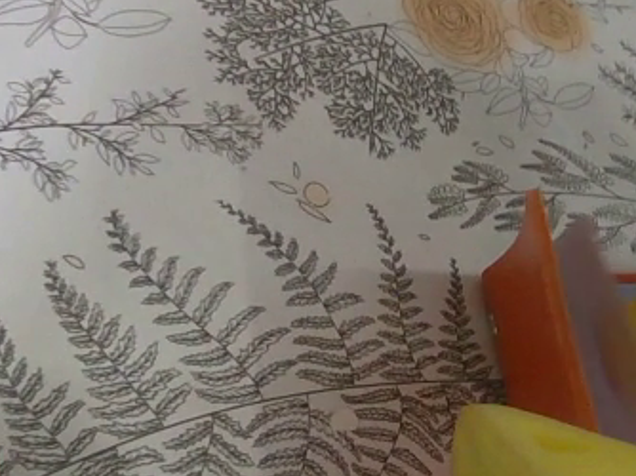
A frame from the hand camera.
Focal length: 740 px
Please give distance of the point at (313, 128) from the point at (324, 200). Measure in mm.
22 millimetres.
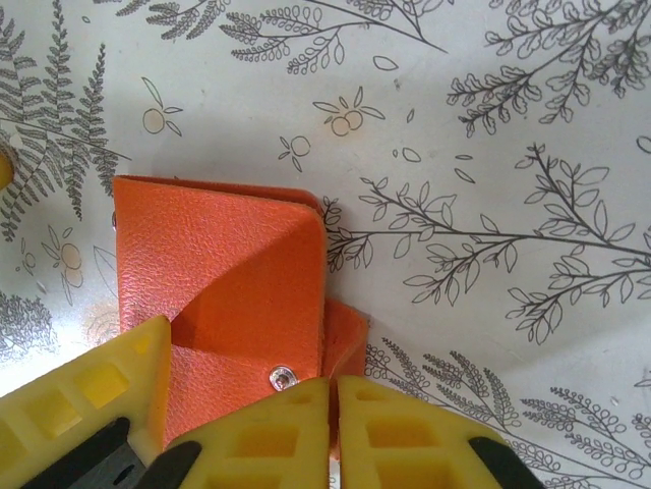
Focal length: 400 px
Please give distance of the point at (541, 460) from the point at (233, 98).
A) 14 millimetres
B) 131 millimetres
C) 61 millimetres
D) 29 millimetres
B) 131 millimetres
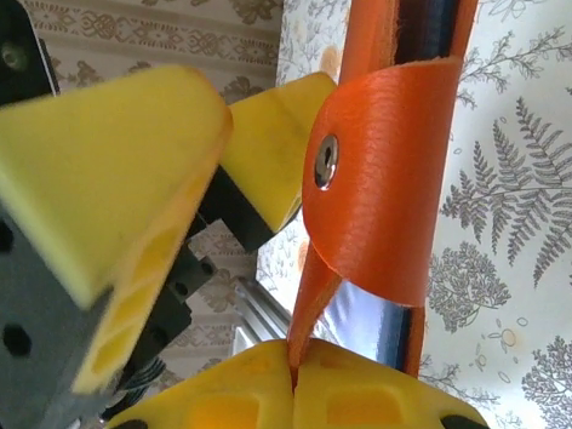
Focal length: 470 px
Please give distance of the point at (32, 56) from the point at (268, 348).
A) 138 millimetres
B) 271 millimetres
A) 138 millimetres
